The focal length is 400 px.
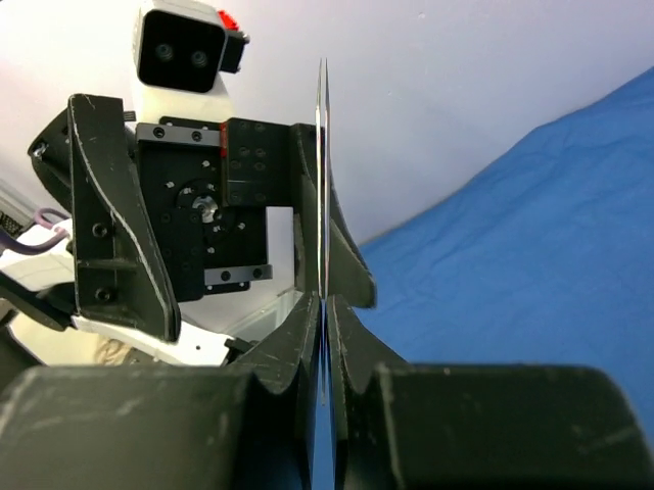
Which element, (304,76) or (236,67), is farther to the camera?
(304,76)

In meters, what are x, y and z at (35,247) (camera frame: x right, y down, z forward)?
(-0.297, 0.004, 0.408)

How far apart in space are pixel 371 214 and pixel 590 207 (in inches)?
14.04

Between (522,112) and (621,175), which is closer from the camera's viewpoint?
(621,175)

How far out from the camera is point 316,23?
0.574m

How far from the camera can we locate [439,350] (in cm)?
50.7

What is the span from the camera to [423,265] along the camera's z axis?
0.636m

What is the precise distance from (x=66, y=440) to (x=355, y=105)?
66.1 centimetres

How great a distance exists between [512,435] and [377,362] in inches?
2.06

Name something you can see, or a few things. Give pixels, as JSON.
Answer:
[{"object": "flat steel instrument", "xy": [322, 174]}]

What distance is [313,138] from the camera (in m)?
0.242

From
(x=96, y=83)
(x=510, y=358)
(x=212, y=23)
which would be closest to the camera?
(x=212, y=23)

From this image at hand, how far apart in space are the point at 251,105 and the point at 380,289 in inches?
14.23

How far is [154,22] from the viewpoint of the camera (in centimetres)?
19.8

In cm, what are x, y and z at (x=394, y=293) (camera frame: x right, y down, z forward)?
(11.0, 7.8, 63.4)

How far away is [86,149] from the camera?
0.172 metres

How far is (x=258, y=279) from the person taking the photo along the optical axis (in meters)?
0.245

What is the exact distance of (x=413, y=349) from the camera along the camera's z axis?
535mm
